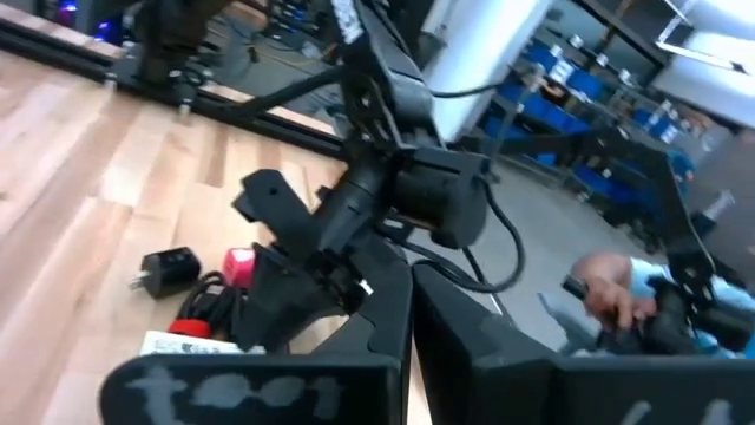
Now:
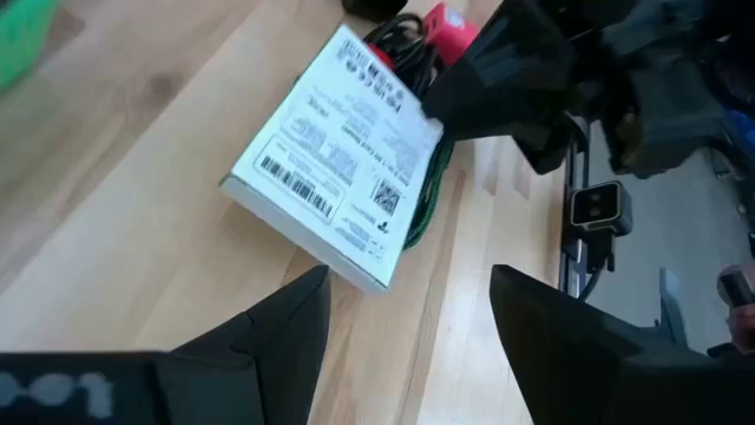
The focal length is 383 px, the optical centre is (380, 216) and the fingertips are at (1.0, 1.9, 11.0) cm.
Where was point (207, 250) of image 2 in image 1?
out of view
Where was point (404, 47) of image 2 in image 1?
[211, 303]
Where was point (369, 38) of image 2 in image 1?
[182, 311]
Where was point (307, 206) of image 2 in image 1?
out of view
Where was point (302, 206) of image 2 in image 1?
out of view
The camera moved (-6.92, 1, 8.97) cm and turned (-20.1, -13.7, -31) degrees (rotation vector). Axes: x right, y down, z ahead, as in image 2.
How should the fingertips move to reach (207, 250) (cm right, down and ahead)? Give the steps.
Same point in image 1: out of view, so can't triangulate
Depth: about 17.5 cm
Right of the camera = (x - centre x) * depth / focal length = (207 - 380) * 17.5 / 383 = -7.9 cm
Down from the camera = (y - centre y) * depth / focal length = (250 - 216) * 17.5 / 383 = 1.6 cm
Offset = (right, down, depth) - fingertips = (-7.9, 1.6, 17.5) - (1.0, 1.9, 11.0) = (-8.9, -0.3, 6.5) cm
Is that point where the fingertips would close? no
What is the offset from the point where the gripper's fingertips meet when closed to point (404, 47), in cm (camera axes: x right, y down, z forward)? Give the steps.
Same point in image 1: (211, 303)
Lens distortion: small
Corrected for the turn = (211, 303) rotated by (20.1, 13.7, 31) degrees = (322, 101)
Disparity in x = 322 - 404 = -82 px
Pixels from centre = 322 - 380 = -58 px
Depth = (focal length * move right - pixels from centre * move ahead) / disparity = (383 * (-6.92) - (-58) * 8.97) / (-82) = (-2650.36 - (-520.26)) / (-82) = -2130.1 / (-82) = 26.0 cm
Right of the camera = (x - centre x) * depth / focal length = (404 - 380) * 26.0 / 383 = 1.6 cm
Down from the camera = (y - centre y) * depth / focal length = (47 - 216) * 26.0 / 383 = -11.5 cm
Offset = (right, down, depth) - fingertips = (1.6, -11.5, 26.0) - (1.0, 1.9, 11.0) = (0.6, -13.4, 15.0) cm
Is that point where the fingertips would close? no
